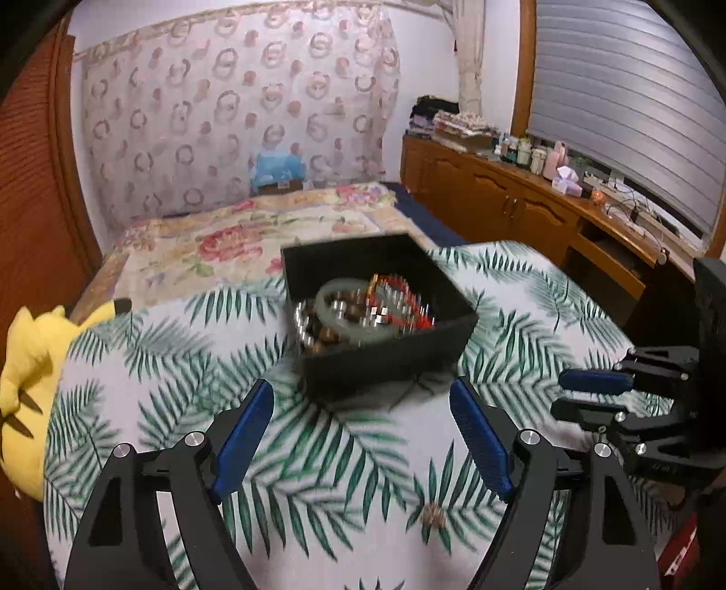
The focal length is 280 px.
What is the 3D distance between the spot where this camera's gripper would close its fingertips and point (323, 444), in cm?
7.4

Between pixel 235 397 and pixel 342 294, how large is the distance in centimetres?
12.3

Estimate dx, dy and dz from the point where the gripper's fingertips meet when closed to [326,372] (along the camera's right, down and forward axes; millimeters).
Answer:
(-22, 5, 41)

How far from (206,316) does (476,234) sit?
62.60 inches

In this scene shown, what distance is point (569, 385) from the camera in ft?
0.511

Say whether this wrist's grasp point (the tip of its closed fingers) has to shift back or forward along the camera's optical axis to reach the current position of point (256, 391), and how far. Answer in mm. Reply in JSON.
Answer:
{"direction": "back", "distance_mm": 29}

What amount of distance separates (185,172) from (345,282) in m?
1.913

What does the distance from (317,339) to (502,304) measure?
20.7 cm

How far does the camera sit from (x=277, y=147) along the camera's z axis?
1646 millimetres

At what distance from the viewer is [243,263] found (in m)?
0.822

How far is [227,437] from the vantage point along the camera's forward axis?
0.242 feet

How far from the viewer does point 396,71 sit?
1495 millimetres

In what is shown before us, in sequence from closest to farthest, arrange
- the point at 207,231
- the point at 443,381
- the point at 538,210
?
the point at 443,381
the point at 207,231
the point at 538,210

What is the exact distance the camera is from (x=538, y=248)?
3.732 feet

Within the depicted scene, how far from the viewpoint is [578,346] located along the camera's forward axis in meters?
0.242

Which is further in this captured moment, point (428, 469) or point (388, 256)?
point (388, 256)

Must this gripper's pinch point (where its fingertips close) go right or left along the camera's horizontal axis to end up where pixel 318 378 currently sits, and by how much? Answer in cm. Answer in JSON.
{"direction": "left", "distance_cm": 2.8}

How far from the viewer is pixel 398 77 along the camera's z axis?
1.532m

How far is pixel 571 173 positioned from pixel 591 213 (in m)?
0.262

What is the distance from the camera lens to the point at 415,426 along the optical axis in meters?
0.184

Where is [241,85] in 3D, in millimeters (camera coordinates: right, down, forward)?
(-785, -1445, 1240)

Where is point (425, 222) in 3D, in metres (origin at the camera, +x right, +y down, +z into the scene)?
(0.265, -0.365, 1.116)

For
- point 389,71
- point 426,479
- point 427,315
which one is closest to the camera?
point 426,479

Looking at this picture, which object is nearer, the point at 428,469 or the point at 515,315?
the point at 428,469

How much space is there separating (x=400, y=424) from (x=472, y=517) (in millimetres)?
86

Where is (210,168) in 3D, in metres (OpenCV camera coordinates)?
(-1.032, -0.956, 1.519)
